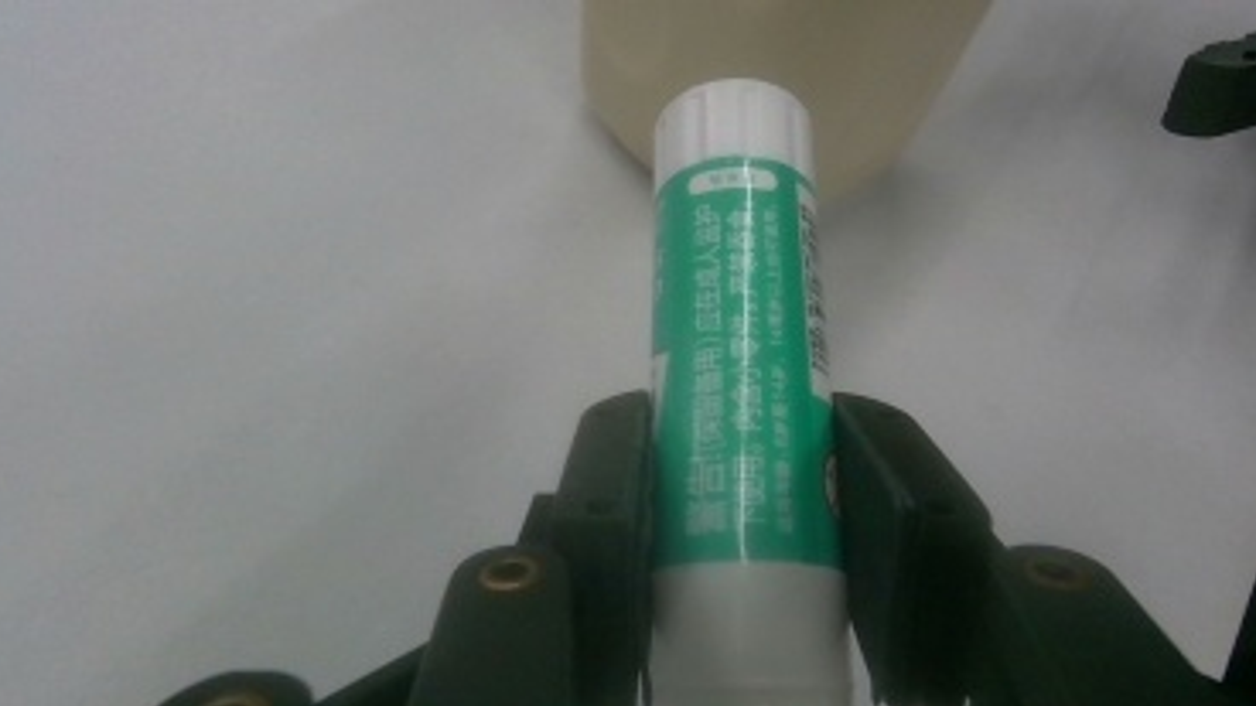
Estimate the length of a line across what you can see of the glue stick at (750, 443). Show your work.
Physical span ≈ 2.1 cm
Edges: (657, 443), (831, 443)
Apparent span = 831 - 657 = 174 px
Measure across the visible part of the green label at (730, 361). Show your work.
Physical span ≈ 2.1 cm
Edges: (657, 363), (824, 360)
Apparent span = √((824 - 657)² + (363 - 360)²) = 167 px
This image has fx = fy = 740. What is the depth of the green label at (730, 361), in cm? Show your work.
Depth = focal length × physical span / apparent span = 740 × 2.1 / 167 = 9.3 cm
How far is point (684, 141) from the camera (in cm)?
11.1
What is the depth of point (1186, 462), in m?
0.200
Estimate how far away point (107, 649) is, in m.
0.138
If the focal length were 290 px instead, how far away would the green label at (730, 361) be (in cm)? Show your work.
Depth = focal length × physical span / apparent span = 290 × 2.1 / 167 = 3.6 cm
